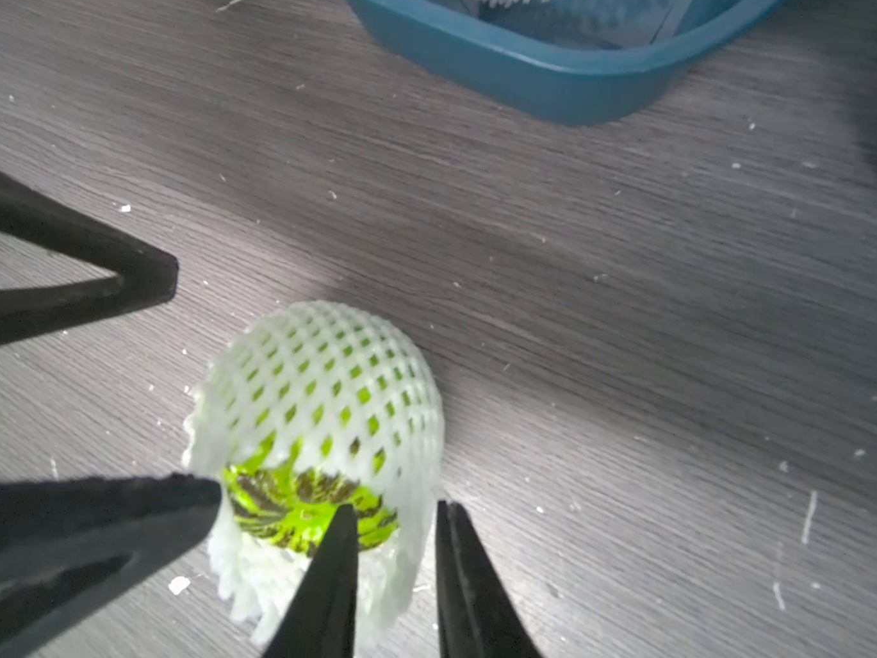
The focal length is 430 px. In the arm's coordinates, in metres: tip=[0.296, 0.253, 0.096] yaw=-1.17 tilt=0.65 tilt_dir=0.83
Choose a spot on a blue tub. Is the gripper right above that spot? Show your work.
Blue tub: at (580, 58)
Spot straight below the gripper: (470, 438)
Offset right in the picture ≈ 0.039 m
Offset up in the picture ≈ 0.103 m
Picture right, in the arm's axes = (cos(yaw), sin(yaw)) = (cos(-1.17), sin(-1.17)) = (0.390, -0.921)
Picture up, in the arm's axes = (-sin(yaw), cos(yaw)) = (0.921, 0.390)
Move = offset right * picture right + offset up * picture up = 0.039 * (0.390, -0.921) + 0.103 * (0.921, 0.390) = (0.110, 0.004) m
Goal = tip + move = (0.296, 0.253) + (0.110, 0.004) = (0.406, 0.257) m
Distance to move = sqrt(0.110^2 + 0.004^2) = 0.110 m
Lined up (within 0.02 m)? 0.110 >= 0.02, so no
